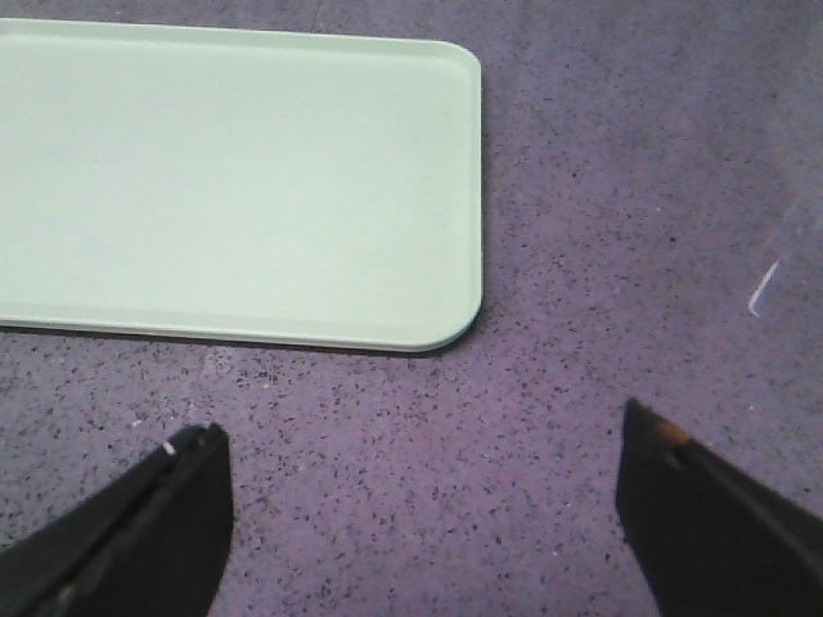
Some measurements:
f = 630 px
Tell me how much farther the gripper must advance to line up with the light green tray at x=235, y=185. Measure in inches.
10.8
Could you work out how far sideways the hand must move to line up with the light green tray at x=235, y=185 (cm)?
left: 10.6
